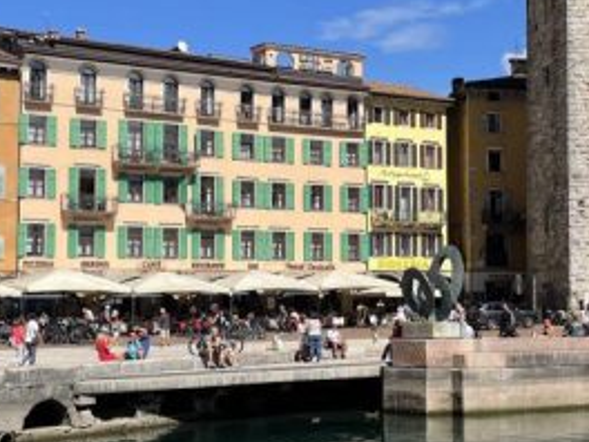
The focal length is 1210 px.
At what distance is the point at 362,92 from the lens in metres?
61.2

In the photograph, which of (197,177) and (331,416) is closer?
(331,416)

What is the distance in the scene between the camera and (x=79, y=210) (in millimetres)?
52493

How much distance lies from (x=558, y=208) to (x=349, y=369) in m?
21.6

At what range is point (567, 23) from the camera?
2139 inches

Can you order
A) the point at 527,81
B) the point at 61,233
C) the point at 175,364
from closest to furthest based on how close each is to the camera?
the point at 175,364
the point at 61,233
the point at 527,81

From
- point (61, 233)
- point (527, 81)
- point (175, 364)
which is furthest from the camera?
point (527, 81)

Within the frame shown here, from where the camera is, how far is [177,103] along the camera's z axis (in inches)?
2192

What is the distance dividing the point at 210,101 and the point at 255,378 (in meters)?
24.4

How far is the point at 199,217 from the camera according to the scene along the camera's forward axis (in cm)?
5557

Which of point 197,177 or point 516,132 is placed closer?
point 197,177

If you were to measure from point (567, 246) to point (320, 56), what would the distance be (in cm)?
1869

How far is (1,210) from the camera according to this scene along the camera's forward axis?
5071cm

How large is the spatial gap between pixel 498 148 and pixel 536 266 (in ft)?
35.6

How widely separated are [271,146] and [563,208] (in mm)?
14257

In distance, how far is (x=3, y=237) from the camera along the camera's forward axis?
166 feet

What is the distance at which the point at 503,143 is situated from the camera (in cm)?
6619

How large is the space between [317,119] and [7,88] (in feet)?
51.8

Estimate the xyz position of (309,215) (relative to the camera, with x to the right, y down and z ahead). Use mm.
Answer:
(736, -279, 59280)

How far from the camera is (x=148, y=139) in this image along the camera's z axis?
54.8 metres

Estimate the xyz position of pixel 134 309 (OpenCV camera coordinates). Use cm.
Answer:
(-670, 372, 5186)

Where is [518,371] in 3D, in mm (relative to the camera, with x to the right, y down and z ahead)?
(6751, 4534, 36052)

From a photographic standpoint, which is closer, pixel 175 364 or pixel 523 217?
pixel 175 364
